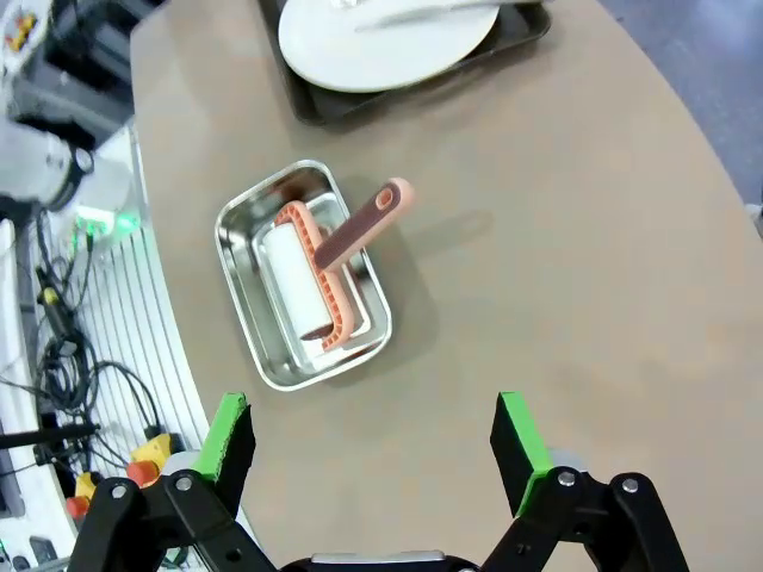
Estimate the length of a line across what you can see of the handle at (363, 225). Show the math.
Physical size ≈ 2.2 cm
Opposite edges: (353, 214), (374, 236)
Apparent size = √((374 − 353)² + (236 − 214)²) = 30 px
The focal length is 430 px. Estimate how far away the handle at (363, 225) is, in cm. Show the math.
Depth = focal length × physical size / apparent size = 430 × 2.2 / 30 = 31.5 cm
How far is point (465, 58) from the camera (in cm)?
39.0
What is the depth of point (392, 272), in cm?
39.5
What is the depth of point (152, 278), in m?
0.658
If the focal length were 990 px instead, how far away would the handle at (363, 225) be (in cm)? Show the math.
Depth = focal length × physical size / apparent size = 990 × 2.2 / 30 = 72.6 cm
